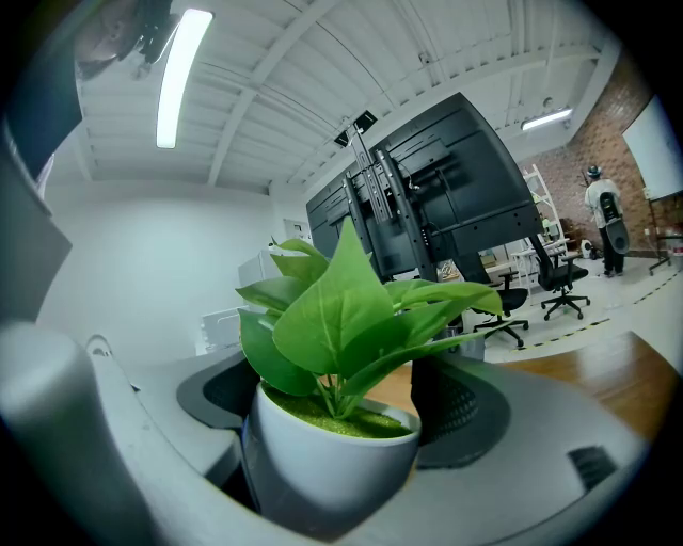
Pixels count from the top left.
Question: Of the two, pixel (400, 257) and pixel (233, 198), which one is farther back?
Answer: pixel (233, 198)

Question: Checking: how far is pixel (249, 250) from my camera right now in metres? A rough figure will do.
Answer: around 2.1 meters

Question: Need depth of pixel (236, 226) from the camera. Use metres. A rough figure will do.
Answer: around 2.0 meters

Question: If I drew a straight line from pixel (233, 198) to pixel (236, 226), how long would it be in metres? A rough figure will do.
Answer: around 0.5 meters

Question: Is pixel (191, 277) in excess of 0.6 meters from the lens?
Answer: yep

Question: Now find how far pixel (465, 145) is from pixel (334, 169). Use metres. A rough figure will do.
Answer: around 2.4 meters

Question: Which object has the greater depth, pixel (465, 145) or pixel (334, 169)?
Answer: pixel (334, 169)

